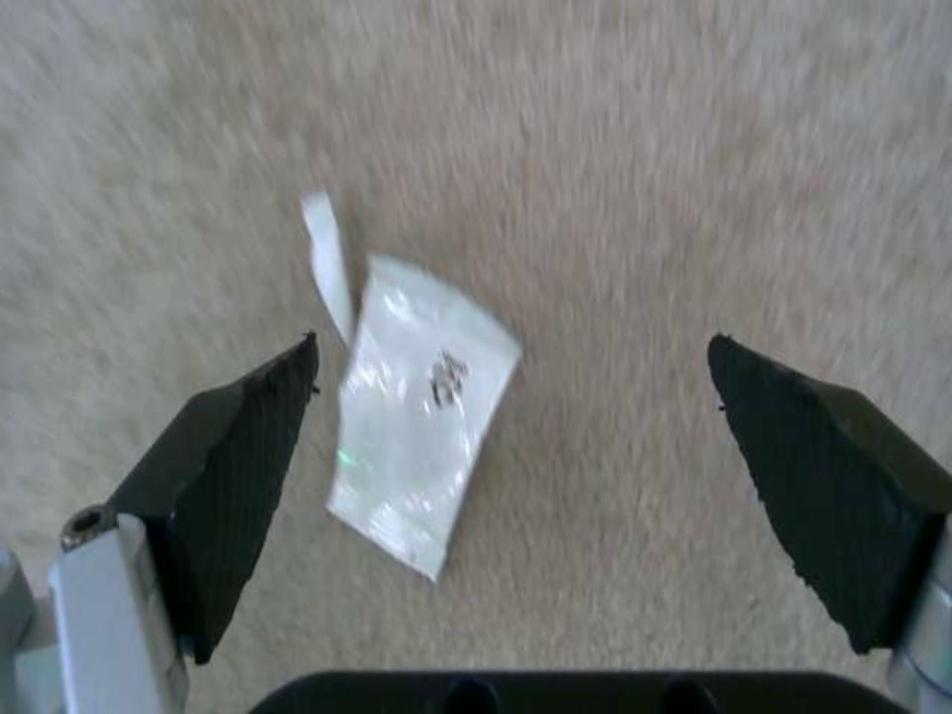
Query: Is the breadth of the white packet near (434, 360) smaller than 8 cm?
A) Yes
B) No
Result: A)
